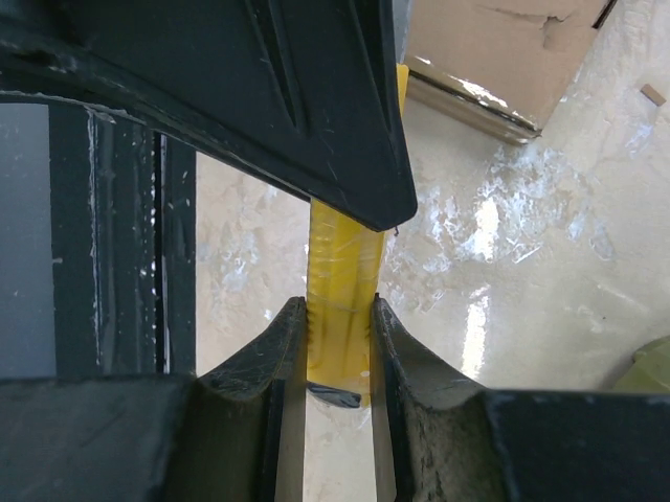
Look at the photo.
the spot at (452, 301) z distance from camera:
0.32 m.
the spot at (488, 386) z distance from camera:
0.33 m.
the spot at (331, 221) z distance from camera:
0.12 m.
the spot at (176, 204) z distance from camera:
0.37 m.
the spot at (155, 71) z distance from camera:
0.07 m.
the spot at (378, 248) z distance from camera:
0.13 m.
